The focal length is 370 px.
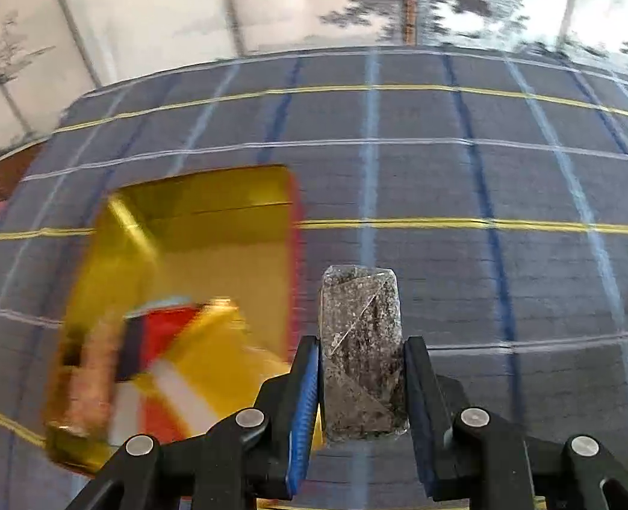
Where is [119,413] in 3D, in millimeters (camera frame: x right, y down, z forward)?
(-122, 95, 190)

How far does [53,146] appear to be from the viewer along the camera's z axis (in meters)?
0.481

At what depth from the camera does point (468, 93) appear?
393mm

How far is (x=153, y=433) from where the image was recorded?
16.8cm

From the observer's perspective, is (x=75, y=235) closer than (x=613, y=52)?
Yes

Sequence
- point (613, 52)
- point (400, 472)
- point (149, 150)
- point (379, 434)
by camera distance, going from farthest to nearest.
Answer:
point (613, 52) → point (149, 150) → point (400, 472) → point (379, 434)

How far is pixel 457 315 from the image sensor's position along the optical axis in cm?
24.2

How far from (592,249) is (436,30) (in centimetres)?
83.1

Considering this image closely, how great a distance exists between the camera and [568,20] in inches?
29.06

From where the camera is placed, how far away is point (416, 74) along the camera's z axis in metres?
0.427

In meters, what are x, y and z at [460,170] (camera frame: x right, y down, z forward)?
(0.135, -0.080, 0.319)

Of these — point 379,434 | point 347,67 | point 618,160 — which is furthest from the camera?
point 347,67

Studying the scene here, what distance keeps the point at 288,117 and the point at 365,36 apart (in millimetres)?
659

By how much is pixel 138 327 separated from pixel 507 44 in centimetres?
111.4

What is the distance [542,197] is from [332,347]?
0.920ft

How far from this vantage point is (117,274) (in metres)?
0.300

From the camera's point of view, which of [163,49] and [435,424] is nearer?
[435,424]

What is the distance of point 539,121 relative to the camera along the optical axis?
0.352 meters

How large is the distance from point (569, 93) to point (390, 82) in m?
0.254

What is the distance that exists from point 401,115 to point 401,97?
0.130 feet

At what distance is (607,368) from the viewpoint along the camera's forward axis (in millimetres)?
195

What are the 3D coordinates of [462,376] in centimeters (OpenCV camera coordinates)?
(9.4, 7.9, 21.7)

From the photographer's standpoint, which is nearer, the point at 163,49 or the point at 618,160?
the point at 618,160
